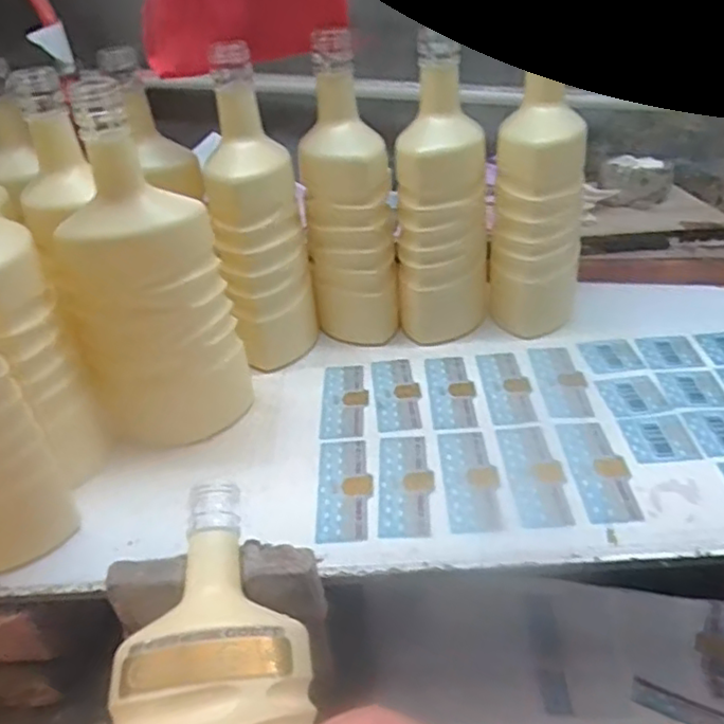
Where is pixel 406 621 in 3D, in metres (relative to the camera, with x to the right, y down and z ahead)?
(0.032, 0.182, 0.473)

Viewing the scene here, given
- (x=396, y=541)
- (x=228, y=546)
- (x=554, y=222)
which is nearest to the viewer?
(x=228, y=546)

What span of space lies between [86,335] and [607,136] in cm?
74.3

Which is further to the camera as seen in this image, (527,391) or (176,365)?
(527,391)

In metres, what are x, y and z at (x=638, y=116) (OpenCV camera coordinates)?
(0.372, -0.330, 0.907)

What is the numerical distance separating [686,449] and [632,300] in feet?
0.70

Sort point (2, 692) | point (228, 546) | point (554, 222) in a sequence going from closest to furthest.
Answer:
point (228, 546) → point (2, 692) → point (554, 222)

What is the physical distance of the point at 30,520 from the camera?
0.49 meters

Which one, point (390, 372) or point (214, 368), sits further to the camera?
point (390, 372)

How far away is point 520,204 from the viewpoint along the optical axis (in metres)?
0.54

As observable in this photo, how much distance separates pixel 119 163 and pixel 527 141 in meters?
0.30

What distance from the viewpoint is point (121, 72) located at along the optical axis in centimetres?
55.4

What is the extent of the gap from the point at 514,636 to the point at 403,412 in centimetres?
18.0

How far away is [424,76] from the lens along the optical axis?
522mm

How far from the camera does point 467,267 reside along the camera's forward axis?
1.952 ft

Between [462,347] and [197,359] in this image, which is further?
[462,347]

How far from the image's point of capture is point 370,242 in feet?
1.91

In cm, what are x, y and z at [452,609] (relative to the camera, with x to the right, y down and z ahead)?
(6.4, 17.5, 47.7)

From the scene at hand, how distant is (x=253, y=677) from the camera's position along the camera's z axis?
32.4 centimetres

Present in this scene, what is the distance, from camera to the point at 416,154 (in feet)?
1.73

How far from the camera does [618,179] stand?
2.677 feet

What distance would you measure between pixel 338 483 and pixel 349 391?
108 millimetres

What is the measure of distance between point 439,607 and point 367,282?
0.28 metres
